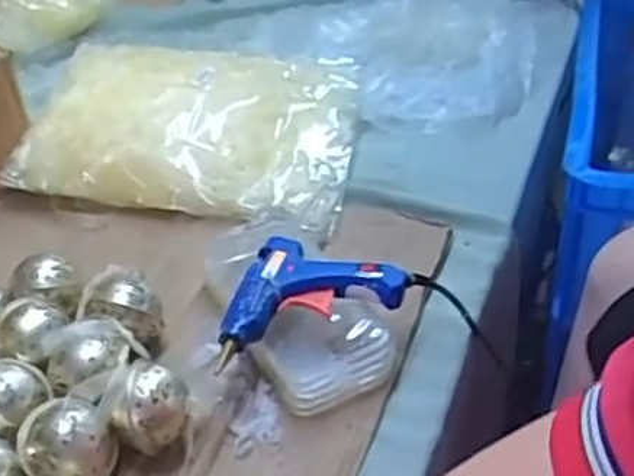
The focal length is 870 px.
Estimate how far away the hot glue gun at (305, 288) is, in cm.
60.6
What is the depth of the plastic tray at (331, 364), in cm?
59.6
